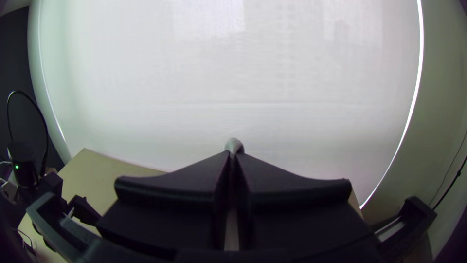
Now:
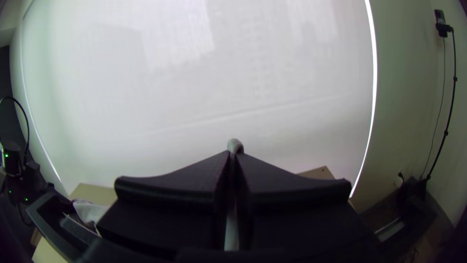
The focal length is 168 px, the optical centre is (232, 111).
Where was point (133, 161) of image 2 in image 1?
[142, 136]
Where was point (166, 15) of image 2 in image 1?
out of view
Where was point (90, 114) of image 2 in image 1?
[102, 79]
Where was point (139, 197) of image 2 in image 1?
on the gripper
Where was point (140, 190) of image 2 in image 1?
on the gripper
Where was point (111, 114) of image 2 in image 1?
[124, 82]
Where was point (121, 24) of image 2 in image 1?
out of view
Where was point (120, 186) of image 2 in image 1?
on the gripper
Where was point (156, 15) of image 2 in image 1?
out of view
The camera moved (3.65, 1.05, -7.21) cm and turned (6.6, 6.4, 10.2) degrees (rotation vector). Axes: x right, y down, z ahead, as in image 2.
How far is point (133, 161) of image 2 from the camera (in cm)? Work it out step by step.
Same point in image 1: (142, 136)
Lens distortion: too large to triangulate
Depth by eye ≈ 52.8 cm
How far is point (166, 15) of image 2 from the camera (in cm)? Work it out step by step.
Same point in image 1: out of view, so can't triangulate
Depth by eye ≈ 38.2 cm
